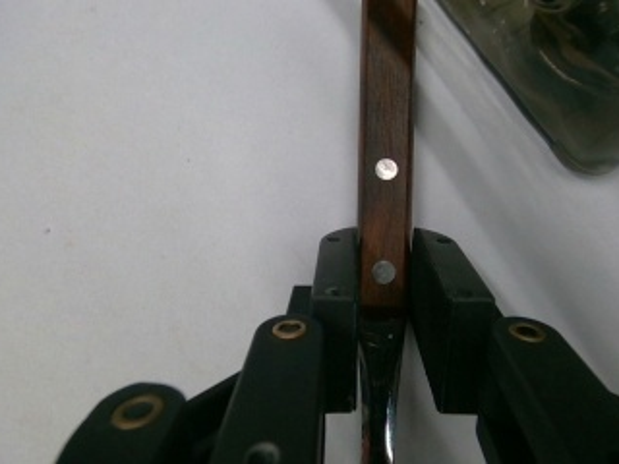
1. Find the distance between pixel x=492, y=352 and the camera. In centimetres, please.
6.4 centimetres.
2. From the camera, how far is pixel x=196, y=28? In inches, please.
5.3 inches.
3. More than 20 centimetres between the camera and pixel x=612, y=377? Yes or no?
No.
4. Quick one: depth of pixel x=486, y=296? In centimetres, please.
6.8 centimetres.
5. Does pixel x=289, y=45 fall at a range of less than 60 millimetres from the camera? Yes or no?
No.
